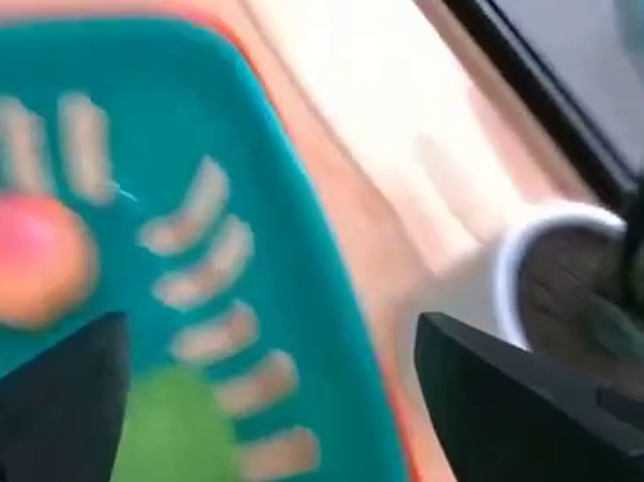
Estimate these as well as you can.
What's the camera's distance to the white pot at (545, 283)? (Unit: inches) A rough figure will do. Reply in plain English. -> In this image, the depth of the white pot at (545, 283) is roughly 10 in.
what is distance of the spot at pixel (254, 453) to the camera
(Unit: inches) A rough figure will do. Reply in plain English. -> The camera is separated from the spot at pixel (254, 453) by 9 in.
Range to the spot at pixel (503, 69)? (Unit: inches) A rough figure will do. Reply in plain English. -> The range from the camera to the spot at pixel (503, 69) is 16 in.
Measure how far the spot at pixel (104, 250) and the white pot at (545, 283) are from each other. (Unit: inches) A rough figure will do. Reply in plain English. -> The distance from the spot at pixel (104, 250) to the white pot at (545, 283) is 7 in.
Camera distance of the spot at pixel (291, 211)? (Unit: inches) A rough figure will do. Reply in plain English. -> Along the camera's viewing axis, the spot at pixel (291, 211) is 8 in out.
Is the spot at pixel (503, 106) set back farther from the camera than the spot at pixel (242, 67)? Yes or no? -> yes
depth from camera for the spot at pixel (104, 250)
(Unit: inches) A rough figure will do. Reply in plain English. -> From the lens, the spot at pixel (104, 250) is about 10 in away.
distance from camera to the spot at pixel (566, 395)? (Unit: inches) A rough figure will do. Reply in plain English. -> The camera depth at the spot at pixel (566, 395) is 3 in.
